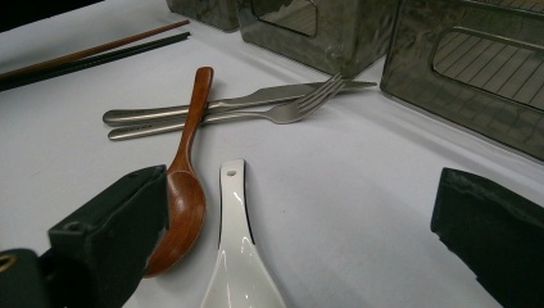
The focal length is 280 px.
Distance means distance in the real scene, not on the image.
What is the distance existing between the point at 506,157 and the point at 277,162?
14.2 cm

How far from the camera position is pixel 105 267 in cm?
6.0

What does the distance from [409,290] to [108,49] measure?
398mm

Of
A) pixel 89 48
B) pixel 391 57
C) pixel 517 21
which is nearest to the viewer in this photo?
pixel 517 21

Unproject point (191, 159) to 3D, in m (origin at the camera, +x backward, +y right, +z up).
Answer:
(-0.200, -0.057, -0.004)

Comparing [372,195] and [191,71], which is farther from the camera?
[191,71]

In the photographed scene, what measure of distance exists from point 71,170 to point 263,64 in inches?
7.39

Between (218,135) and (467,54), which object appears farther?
(467,54)

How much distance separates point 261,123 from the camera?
0.711ft

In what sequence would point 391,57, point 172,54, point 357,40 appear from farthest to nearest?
point 172,54 → point 357,40 → point 391,57

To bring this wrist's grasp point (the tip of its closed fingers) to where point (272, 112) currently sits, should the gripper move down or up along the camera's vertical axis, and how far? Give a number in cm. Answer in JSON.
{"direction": "up", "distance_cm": 3.9}

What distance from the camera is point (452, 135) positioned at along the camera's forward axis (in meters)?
0.188

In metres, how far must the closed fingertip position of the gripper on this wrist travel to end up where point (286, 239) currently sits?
0.055

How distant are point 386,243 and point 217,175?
0.360 ft

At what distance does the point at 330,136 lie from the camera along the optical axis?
0.199 meters

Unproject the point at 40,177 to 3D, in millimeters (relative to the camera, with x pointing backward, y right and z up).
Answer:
(-206, -172, -18)

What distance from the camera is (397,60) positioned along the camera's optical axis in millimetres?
198

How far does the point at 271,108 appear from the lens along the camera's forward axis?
0.742 feet

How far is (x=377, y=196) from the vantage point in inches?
6.37

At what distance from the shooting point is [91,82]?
295mm

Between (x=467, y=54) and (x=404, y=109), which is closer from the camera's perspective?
(x=404, y=109)

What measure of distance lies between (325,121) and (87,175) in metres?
0.179

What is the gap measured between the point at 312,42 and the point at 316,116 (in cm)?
7.3

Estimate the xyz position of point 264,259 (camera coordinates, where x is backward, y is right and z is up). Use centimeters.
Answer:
(-14.4, -0.3, -5.5)

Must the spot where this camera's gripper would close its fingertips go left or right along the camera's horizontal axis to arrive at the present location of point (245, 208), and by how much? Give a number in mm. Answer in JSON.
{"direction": "left", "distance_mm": 23}

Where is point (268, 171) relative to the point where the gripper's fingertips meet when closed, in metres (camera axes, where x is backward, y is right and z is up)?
(-0.072, -0.011, -0.005)

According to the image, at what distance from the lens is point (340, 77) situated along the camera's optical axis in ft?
0.680
